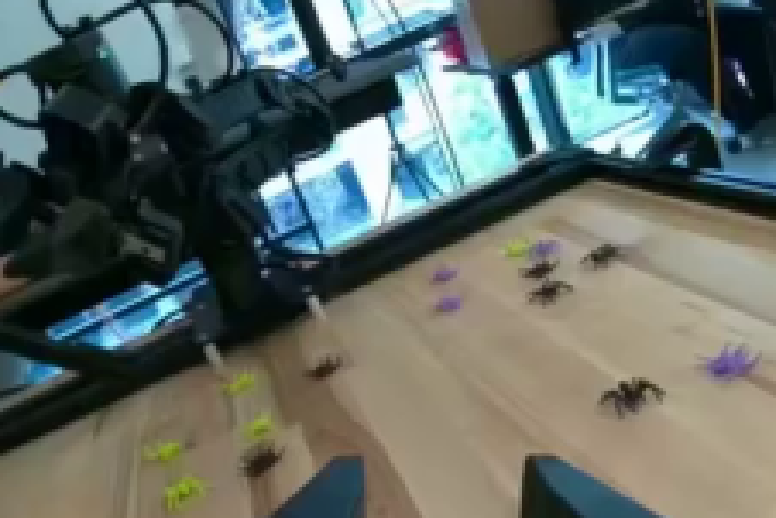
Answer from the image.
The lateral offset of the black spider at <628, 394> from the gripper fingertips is 126 millimeters to the right.
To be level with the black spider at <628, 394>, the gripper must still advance 290 millimeters.
